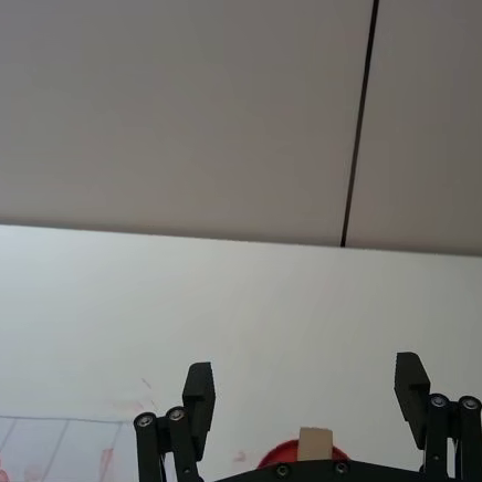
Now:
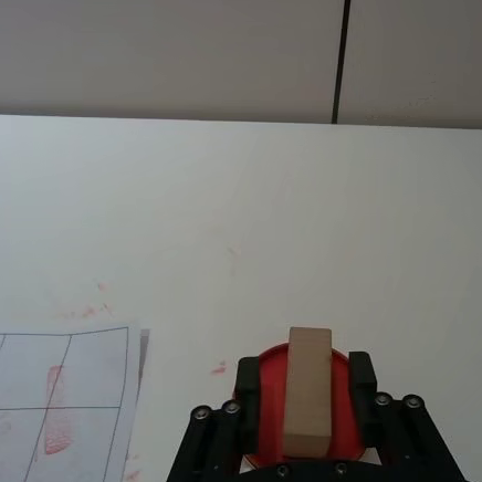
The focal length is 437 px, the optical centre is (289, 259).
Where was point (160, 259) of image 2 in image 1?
[196, 360]
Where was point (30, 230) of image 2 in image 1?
[92, 330]
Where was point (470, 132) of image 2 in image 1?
[457, 257]
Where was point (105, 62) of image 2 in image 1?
[161, 195]
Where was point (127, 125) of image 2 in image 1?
[173, 243]
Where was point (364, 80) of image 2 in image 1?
[367, 214]
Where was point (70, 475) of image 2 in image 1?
out of view
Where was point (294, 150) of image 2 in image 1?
[309, 269]
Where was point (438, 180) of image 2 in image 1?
[428, 299]
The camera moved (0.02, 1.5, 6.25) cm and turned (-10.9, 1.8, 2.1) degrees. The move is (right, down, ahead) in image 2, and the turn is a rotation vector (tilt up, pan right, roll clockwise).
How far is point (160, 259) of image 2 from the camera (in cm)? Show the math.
In image 1: (196, 360)
Lens distortion: small
With the camera's turn undone = (196, 360) rotated by (10.9, -1.8, -2.1) degrees = (186, 279)
Shift in x = 186 − 160 = 26 px
Pixels from centre = 186 − 289 = -103 px
Depth = (focal length × move right − pixels from centre × move ahead) / shift = (437 × 0.02 − (-103) × 6.25) / 26 = (8.74 − (-643.75)) / 26 = 652.49 / 26 = 25.1 cm
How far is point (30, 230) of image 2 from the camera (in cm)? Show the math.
In image 1: (92, 330)
Lens distortion: small
With the camera's turn undone = (92, 330) rotated by (10.9, -1.8, -2.1) degrees = (79, 254)
Shift in x = 79 − 30 = 49 px
Pixels from centre = 79 − 289 = -210 px
Depth = (focal length × move right − pixels from centre × move ahead) / shift = (437 × 0.02 − (-210) × 6.25) / 49 = (8.74 − (-1312.5)) / 49 = 1321.24 / 49 = 27.0 cm
